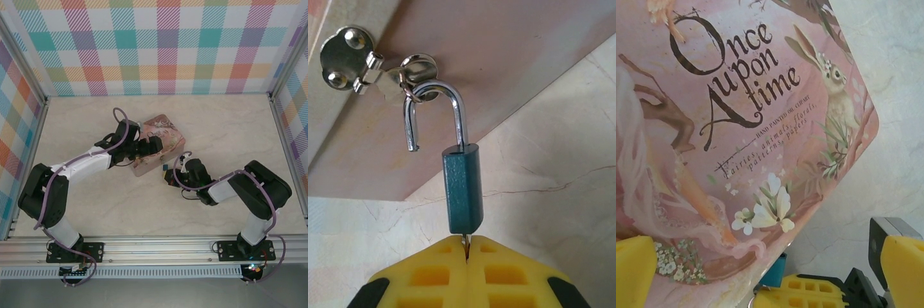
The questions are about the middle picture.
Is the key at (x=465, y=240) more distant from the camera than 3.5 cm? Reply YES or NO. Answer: YES.
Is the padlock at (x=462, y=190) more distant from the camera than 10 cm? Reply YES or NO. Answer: NO.
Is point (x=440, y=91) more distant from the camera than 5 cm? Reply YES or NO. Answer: YES.
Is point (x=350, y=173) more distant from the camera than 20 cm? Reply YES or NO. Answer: NO.
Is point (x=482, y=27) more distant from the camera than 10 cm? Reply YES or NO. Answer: NO.
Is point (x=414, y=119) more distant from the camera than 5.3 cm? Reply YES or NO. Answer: YES.
